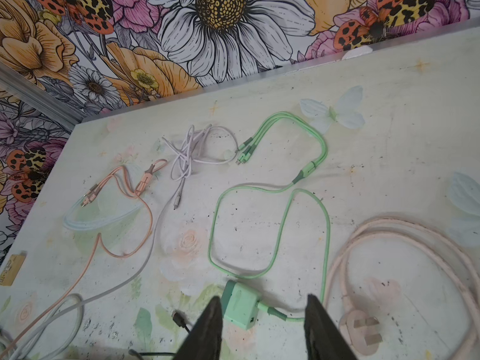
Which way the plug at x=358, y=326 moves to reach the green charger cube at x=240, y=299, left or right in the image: left.
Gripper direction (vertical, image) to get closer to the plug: down.
